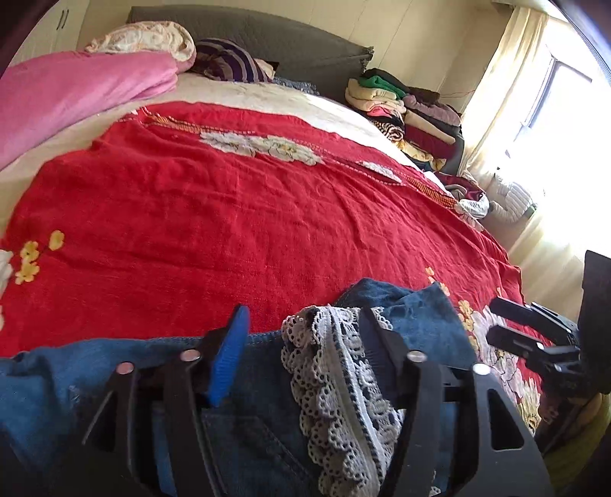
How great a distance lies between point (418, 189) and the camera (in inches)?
19.81

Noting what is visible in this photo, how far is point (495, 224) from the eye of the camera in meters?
1.238

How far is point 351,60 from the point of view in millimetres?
1437

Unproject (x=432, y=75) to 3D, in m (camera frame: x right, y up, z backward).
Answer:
(1.371, 1.885, -1.676)

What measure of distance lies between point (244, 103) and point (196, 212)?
62.7 centimetres

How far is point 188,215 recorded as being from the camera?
18.0cm

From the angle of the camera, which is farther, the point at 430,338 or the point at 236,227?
the point at 236,227

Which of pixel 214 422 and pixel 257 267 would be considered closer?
pixel 214 422

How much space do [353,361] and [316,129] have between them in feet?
1.875

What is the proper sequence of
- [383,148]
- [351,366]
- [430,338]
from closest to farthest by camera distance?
1. [351,366]
2. [430,338]
3. [383,148]

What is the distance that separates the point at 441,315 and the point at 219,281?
187 millimetres

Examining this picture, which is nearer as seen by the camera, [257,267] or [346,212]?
[257,267]

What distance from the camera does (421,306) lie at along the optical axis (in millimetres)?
178

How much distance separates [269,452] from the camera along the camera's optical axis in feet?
0.264

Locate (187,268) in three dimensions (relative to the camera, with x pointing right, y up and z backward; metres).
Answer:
(-0.081, -0.012, -0.150)

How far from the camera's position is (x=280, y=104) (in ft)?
2.495

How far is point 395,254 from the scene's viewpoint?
0.862ft

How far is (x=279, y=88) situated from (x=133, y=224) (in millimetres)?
1354

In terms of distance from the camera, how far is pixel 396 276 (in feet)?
0.760

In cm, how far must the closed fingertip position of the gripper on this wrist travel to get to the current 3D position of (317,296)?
4.9

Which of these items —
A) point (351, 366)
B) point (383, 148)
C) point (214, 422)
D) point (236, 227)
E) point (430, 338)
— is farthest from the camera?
point (383, 148)

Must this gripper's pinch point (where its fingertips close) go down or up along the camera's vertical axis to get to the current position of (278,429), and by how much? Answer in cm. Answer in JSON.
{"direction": "down", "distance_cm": 5.2}

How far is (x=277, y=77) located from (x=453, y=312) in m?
1.893

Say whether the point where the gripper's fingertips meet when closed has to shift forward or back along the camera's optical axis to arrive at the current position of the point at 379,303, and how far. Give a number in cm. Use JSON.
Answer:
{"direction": "forward", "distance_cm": 4.0}

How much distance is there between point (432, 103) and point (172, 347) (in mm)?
2099

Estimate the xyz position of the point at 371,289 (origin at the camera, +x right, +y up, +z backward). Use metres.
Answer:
(0.052, -0.029, -0.175)

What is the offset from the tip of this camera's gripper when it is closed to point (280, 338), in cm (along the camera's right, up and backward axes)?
(-1.3, -1.6, -0.2)
